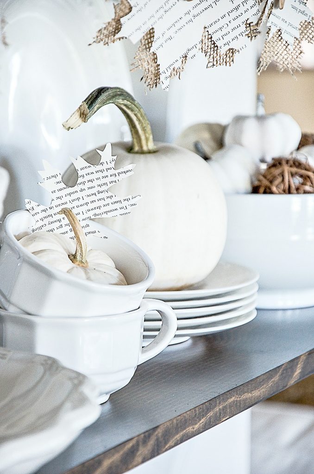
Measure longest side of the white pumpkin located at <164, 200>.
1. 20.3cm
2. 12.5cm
1
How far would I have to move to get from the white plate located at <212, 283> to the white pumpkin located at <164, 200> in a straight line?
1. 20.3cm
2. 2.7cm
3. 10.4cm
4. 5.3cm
3
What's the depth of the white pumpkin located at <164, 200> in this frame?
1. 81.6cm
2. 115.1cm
1
